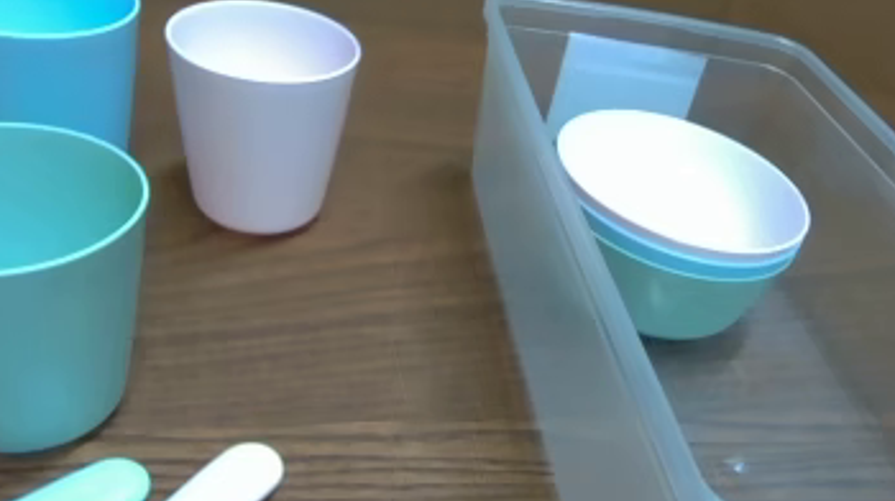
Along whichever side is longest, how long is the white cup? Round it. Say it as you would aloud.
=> ten centimetres
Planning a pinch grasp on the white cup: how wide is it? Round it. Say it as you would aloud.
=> six centimetres
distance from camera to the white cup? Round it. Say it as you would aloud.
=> thirty-seven centimetres
